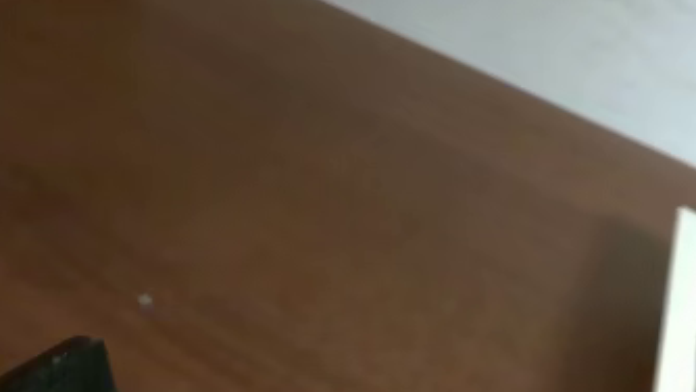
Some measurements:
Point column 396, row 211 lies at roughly 42.8 centimeters from the camera.
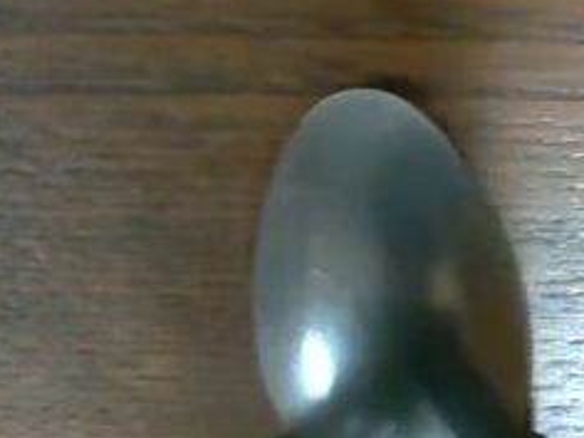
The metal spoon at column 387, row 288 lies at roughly 7.7 centimeters from the camera.
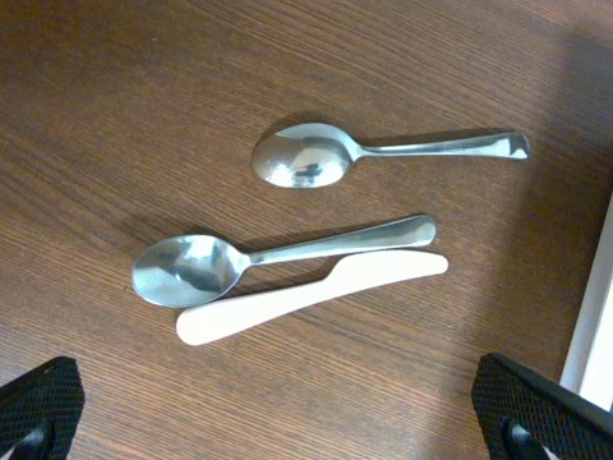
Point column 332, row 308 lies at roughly 26.4 centimeters from the camera.
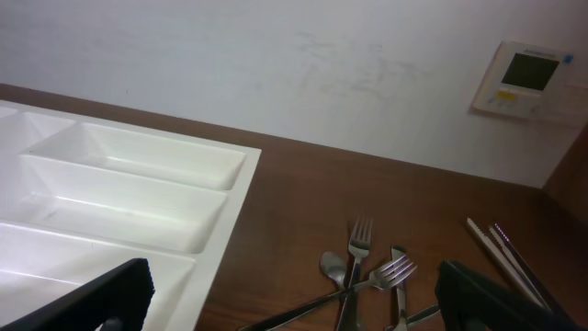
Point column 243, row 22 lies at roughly 53.2 centimeters from the camera.
